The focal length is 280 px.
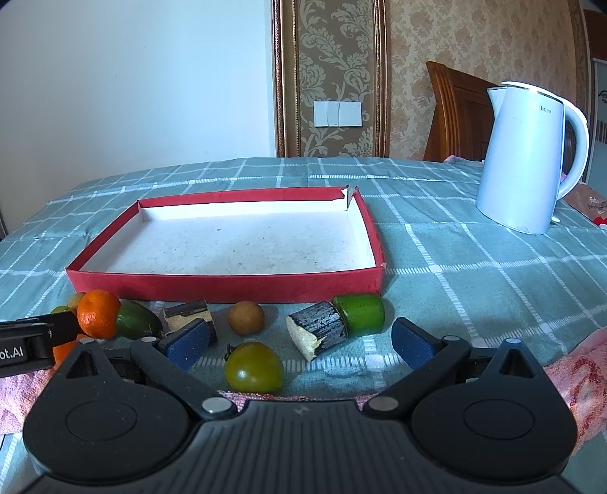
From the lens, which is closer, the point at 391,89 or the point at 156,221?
the point at 156,221

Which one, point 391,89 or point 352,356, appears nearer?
point 352,356

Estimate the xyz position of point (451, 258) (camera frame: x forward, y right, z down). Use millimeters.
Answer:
(291, 170, 6)

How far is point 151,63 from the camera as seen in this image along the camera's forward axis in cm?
68.3

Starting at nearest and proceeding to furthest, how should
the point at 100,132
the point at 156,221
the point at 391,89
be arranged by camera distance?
the point at 156,221
the point at 100,132
the point at 391,89

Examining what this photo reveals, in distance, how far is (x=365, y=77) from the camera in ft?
2.735

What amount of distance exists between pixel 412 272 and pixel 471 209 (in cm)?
24.3

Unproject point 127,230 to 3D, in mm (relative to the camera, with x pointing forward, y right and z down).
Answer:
(343, -242, -31)

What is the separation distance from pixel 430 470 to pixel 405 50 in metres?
1.227

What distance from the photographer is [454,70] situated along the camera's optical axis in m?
0.901

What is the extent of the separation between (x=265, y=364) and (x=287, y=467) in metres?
0.121

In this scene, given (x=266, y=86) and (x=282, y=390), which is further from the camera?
(x=266, y=86)

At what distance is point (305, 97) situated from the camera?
81.8cm

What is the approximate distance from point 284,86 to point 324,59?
17.1 centimetres

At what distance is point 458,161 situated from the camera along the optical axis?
0.939m

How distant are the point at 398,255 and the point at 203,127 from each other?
822mm

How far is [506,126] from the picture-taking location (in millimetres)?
319

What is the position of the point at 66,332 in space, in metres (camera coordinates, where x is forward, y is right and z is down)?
(0.127, -0.147, 0.049)

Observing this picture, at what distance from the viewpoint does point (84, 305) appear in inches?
7.11

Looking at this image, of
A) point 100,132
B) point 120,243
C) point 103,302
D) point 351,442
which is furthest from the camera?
point 100,132

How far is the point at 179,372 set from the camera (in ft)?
0.224

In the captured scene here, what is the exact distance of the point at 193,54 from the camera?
0.712 metres

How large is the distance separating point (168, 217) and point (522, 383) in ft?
1.402
